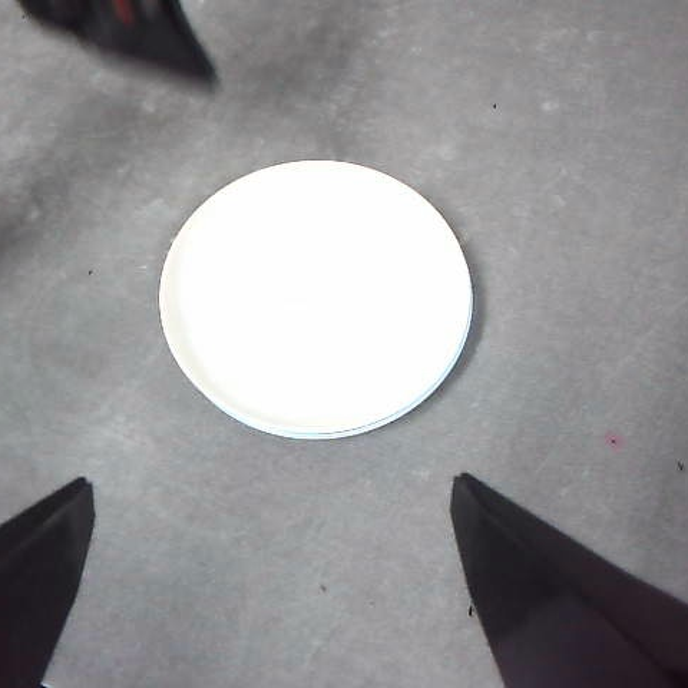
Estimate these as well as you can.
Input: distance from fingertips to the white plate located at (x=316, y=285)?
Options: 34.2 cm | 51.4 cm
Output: 34.2 cm
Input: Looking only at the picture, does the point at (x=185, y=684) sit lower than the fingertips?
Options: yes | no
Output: yes
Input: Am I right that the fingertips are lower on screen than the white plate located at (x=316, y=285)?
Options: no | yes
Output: yes
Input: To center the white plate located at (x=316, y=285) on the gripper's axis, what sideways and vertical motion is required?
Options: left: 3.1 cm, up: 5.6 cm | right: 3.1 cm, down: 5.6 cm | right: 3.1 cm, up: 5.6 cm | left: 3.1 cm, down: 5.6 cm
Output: right: 3.1 cm, down: 5.6 cm
